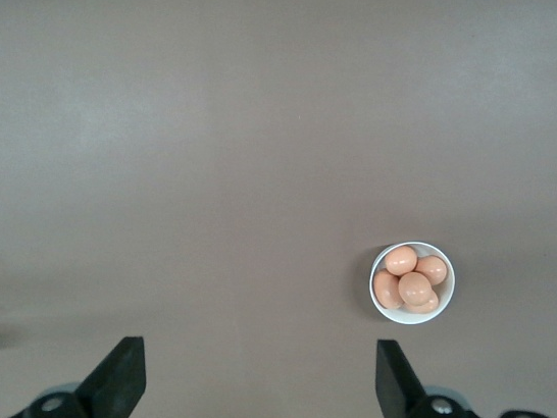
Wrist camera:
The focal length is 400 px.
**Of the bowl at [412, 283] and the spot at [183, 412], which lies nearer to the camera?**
The bowl at [412, 283].

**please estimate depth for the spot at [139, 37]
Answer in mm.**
544 mm.

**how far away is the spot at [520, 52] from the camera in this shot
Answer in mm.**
533 mm.

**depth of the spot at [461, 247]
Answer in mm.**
575 mm.

